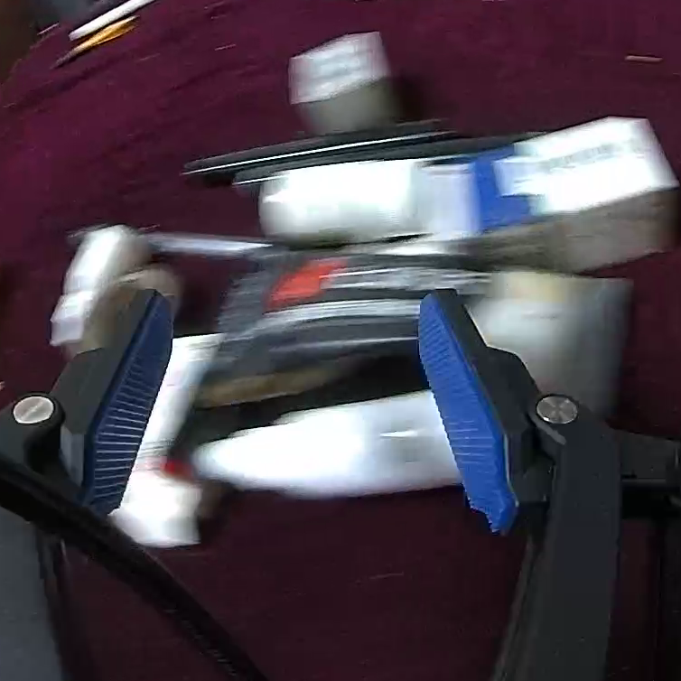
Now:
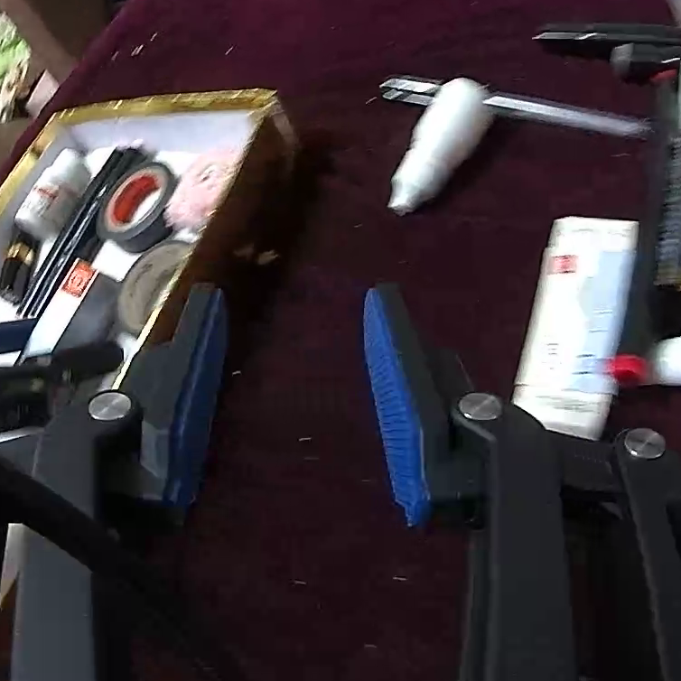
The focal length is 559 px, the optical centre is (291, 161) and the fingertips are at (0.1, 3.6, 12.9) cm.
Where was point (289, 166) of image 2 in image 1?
out of view
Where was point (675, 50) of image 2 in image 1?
[287, 166]
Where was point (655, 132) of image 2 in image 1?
[266, 250]
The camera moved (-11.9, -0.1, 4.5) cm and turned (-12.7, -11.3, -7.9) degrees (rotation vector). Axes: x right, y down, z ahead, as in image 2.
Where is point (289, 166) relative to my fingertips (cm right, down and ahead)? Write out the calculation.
Match in image 1: out of view, so can't triangulate
Depth ≈ 29.4 cm
Right of the camera = (x - centre x) × depth / focal length = (289 - 291) × 29.4 / 559 = -0.1 cm
Down from the camera = (y - centre y) × depth / focal length = (166 - 161) × 29.4 / 559 = 0.3 cm
Offset = (right, down, depth) - fingertips = (-0.1, 0.3, 29.4) - (0.1, 3.6, 12.9) = (-0.2, -3.3, 16.5) cm
Between the fingers? no
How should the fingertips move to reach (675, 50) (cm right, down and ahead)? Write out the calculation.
Match in image 1: (287, 166)
Lens distortion: too large to triangulate
Depth ≈ 20.8 cm
Right of the camera ≈ 17.6 cm
Down from the camera ≈ -5.1 cm
Offset = (right, down, depth) - fingertips = (17.6, -5.1, 20.8) - (0.1, 3.6, 12.9) = (17.5, -8.7, 7.9) cm
Between the fingers? no
